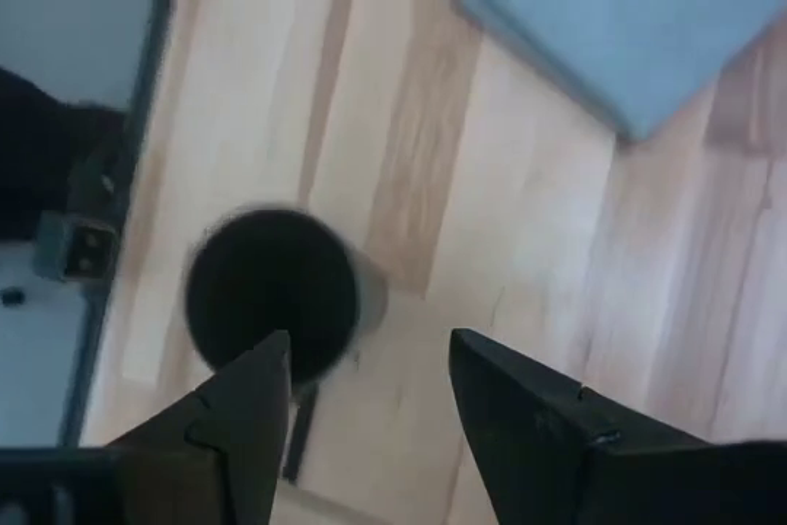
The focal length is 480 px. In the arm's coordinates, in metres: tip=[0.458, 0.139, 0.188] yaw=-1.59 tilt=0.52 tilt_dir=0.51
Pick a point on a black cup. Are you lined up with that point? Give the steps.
Black cup: pixel (280, 277)
Where the gripper would land: (430, 322)
Error right in the picture ≈ -0.047 m
Error up in the picture ≈ 0.020 m
Picture right, in the arm's axes = (cos(yaw), sin(yaw)) = (cos(-1.59), sin(-1.59)) = (-0.019, -1.000)
Picture up, in the arm's axes = (-sin(yaw), cos(yaw)) = (1.000, -0.019)
Move = error right × picture right + error up × picture up = -0.047 × (-0.019, -1.000) + 0.020 × (1.000, -0.019) = (0.021, 0.047) m
Target = tip + move = (0.458, 0.139) + (0.021, 0.047) = (0.479, 0.186) m
Length of the move = √(0.021² + 0.047²) = 0.051 m
Lined up (within 0.02 m)? 0.051 ≥ 0.02, so no
